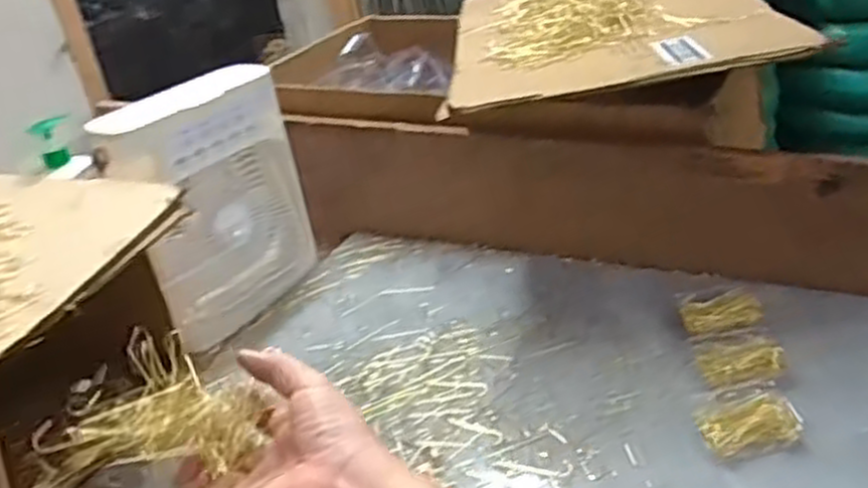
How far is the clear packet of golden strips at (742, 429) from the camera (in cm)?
61.0
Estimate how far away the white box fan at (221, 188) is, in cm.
84.1
